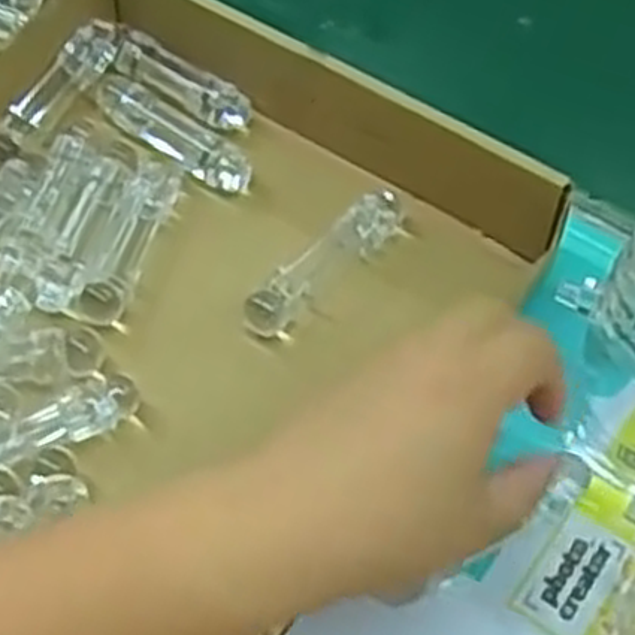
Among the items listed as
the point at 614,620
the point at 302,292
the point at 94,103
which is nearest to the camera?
the point at 614,620

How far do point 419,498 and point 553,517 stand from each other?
0.413 feet

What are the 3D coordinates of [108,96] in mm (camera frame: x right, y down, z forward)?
(-108, -114, 575)

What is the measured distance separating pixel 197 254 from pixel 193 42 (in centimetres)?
12.7

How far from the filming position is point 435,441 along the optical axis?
356mm

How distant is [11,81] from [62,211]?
74 millimetres

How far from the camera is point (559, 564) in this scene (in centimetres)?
46.1

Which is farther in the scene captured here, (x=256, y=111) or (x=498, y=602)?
(x=256, y=111)

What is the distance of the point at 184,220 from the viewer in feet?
1.797

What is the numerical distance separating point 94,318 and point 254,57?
168mm

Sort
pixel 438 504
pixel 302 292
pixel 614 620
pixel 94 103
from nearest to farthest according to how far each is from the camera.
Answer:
pixel 438 504 → pixel 614 620 → pixel 302 292 → pixel 94 103

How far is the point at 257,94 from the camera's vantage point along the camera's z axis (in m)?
0.590

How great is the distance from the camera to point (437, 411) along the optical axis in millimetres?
357

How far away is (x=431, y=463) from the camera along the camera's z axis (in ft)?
1.166

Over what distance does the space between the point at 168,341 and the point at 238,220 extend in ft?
0.233

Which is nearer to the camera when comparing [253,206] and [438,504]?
[438,504]

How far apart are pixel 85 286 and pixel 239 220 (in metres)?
0.084

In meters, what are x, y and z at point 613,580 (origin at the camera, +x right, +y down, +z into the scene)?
(0.118, 0.105, 0.459)

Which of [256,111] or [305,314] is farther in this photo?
[256,111]

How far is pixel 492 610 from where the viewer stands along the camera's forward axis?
17.76 inches

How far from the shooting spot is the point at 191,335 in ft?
1.718

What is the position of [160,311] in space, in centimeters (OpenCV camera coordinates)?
(-7.3, -0.3, 52.7)

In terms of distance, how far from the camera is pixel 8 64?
0.547m
